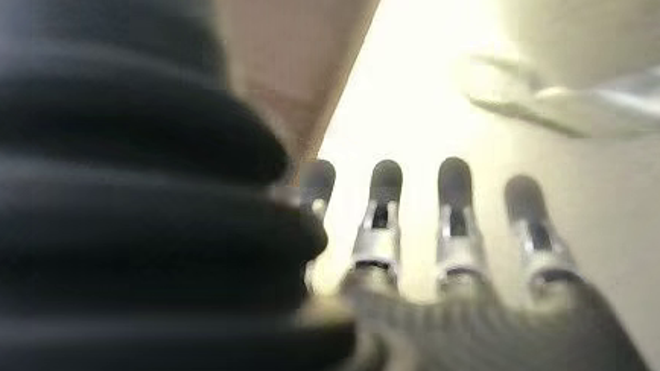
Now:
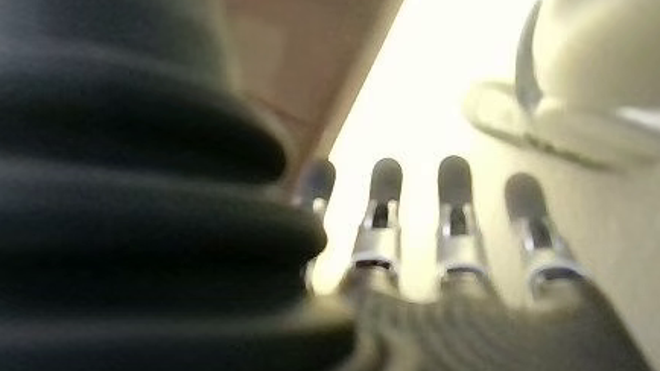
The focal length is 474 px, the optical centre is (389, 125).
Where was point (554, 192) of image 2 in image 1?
[548, 169]
